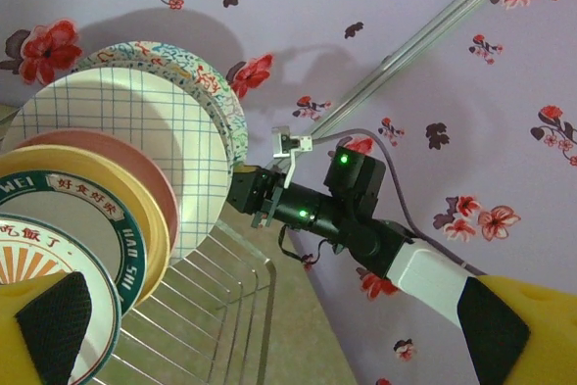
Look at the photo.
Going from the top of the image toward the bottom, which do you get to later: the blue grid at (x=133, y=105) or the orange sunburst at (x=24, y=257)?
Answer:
the orange sunburst
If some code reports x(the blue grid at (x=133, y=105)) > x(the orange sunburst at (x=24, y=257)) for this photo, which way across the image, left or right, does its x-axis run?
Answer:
right
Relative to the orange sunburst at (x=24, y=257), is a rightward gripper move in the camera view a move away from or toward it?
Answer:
away from
